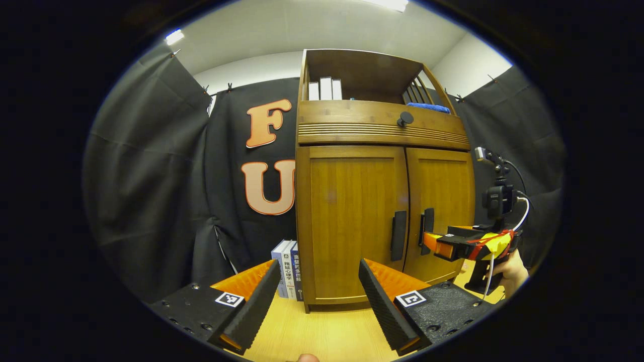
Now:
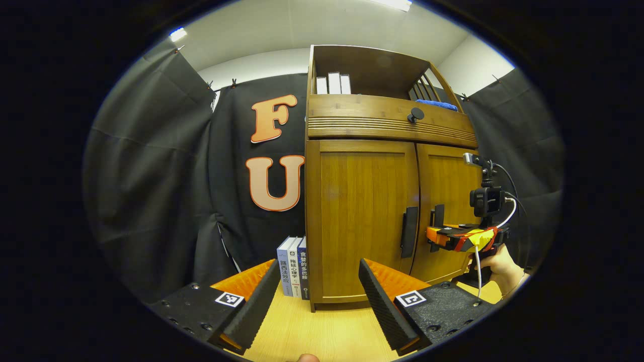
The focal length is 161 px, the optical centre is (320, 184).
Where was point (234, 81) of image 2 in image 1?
[230, 86]
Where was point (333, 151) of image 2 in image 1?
[322, 157]
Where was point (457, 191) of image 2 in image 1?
[448, 194]
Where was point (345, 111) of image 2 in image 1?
[334, 117]
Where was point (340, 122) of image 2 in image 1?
[330, 129]
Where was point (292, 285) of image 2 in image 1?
[287, 287]
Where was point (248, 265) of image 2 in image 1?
[246, 266]
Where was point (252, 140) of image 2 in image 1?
[248, 144]
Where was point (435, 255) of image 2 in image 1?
[426, 257]
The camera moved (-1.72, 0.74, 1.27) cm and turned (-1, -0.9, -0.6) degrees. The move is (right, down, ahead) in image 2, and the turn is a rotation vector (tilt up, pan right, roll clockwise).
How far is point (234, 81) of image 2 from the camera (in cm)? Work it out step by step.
In image 1: (230, 86)
Lens distortion: too large to triangulate
Depth by eye ≈ 83.6 cm
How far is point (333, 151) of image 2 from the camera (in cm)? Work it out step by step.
In image 1: (322, 157)
Lens distortion: small
Corrected for the turn = (322, 157) rotated by (1, 0.9, 0.6) degrees = (325, 154)
Shift in x = 325 − 333 = -8 px, too small to triangulate
Depth by eye ≈ 35.6 cm
